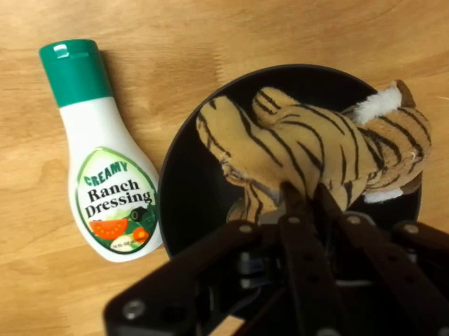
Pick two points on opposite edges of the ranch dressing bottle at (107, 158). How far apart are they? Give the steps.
Actual size: about 14.5 cm
Edges: (83, 39), (128, 261)
Size in the image = sqrt((128 - 83)^2 + (261 - 39)^2) = 227 px
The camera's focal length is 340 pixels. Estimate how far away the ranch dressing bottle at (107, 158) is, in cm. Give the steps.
Distance = focal length * actual size / size in the image = 340 * 14.5 / 227 = 21.7 cm
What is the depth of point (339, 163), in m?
0.171
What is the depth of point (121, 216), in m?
0.227
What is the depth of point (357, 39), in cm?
26.7
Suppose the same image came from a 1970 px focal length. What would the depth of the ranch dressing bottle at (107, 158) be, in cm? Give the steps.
Distance = focal length * actual size / size in the image = 1970 * 14.5 / 227 = 125.8 cm
